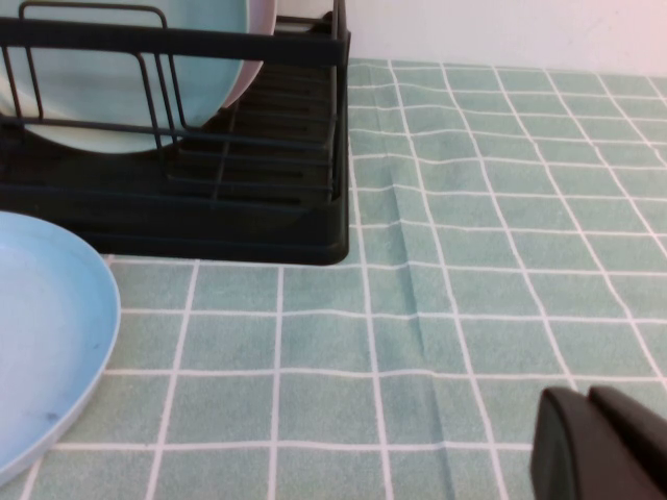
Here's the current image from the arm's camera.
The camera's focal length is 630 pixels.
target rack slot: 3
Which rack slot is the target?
The target is rack slot 3.
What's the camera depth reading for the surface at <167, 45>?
Approx. 0.292 m.
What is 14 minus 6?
It is 8.
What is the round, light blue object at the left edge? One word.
Plate
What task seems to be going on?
The robot seems to be moving plates to or from a dish rack.
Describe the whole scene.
A black dish rack holding plates stands on a green cloth with a white grid pattern. A light blue plate lies at the left edge, and part of a dark gripper shows in the bottom right corner. A pale wall is visible behind.
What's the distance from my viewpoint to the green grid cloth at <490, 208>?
Approx. 0.436 m.
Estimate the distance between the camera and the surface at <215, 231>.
Approx. 0.364 m.
